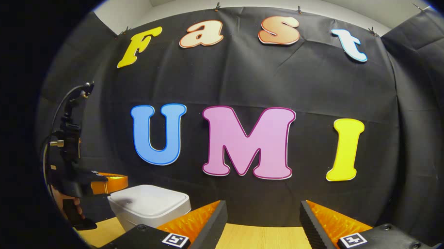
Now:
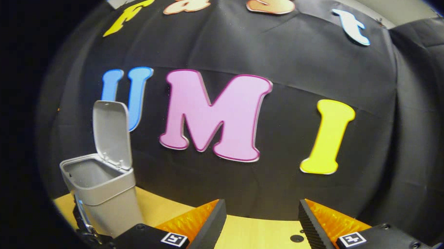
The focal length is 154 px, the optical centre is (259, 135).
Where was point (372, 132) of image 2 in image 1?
[381, 139]
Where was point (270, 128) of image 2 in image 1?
[299, 149]
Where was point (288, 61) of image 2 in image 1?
[304, 90]
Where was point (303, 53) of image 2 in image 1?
[315, 81]
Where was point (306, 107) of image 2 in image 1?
[324, 127]
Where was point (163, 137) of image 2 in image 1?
[206, 166]
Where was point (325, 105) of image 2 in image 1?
[340, 124]
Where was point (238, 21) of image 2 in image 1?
[255, 55]
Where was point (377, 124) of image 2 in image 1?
[384, 131]
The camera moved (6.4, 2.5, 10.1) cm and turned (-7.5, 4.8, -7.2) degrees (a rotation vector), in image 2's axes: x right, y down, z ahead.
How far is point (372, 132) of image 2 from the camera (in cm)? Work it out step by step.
Match in image 1: (381, 139)
Lens distortion: too large to triangulate
Depth by eye ≈ 51.7 cm
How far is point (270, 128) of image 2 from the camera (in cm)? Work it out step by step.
Match in image 1: (299, 149)
Lens distortion: small
Corrected for the turn = (299, 149) rotated by (7.5, -4.8, 7.2) degrees = (285, 133)
Disparity in x = 285 − 270 = 15 px
Pixels from centre = 285 − 259 = 26 px
Depth = (focal length × move right − pixels from centre × move ahead) ÷ disparity = (154 × 6.4 − 26 × 10.1) ÷ 15 = (985.6 − 262.6) ÷ 15 = 723 ÷ 15 = 48.2 cm
